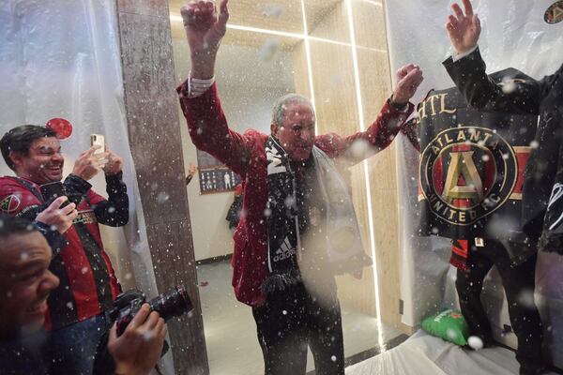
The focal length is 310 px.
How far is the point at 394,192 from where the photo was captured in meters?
1.90

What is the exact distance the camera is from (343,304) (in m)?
2.38

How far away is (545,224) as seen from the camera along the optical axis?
937mm

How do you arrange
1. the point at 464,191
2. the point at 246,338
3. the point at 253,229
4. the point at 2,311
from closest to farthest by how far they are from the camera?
the point at 2,311
the point at 253,229
the point at 464,191
the point at 246,338

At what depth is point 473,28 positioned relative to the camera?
105 centimetres

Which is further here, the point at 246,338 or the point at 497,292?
the point at 246,338

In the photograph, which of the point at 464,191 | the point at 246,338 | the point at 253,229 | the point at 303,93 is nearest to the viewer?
the point at 253,229

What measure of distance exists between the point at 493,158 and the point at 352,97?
98 centimetres

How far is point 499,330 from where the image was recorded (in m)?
1.61

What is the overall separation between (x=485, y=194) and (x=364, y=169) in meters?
0.81

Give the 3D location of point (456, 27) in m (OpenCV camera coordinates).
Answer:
(0.61, -0.55, 1.07)

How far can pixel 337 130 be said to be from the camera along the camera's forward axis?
2.23m

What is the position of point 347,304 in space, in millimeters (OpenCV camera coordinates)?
(505, 892, 2357)

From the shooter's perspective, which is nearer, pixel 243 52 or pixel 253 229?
pixel 253 229

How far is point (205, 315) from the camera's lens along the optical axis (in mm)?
2281

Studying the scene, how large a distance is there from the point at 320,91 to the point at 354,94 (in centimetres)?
33

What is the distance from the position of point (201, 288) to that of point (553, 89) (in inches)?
109

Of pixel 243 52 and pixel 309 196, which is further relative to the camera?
pixel 243 52

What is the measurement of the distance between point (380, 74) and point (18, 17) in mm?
1745

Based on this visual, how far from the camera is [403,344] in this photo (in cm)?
174

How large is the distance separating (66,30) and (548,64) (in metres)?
2.01

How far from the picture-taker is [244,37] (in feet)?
6.90

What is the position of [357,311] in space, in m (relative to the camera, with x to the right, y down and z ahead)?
(0.56, 0.90, 2.24)
